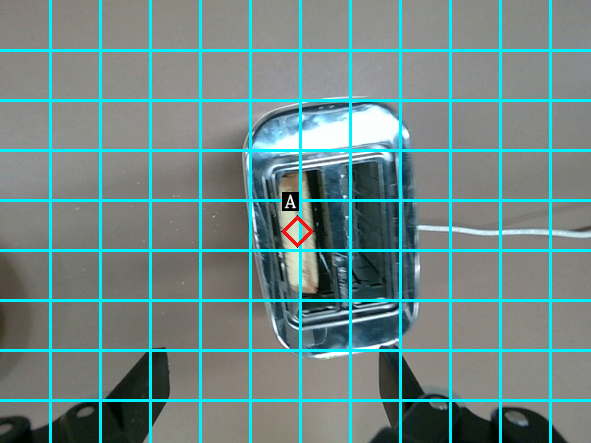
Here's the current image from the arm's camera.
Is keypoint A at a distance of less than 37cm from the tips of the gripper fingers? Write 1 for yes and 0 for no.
1
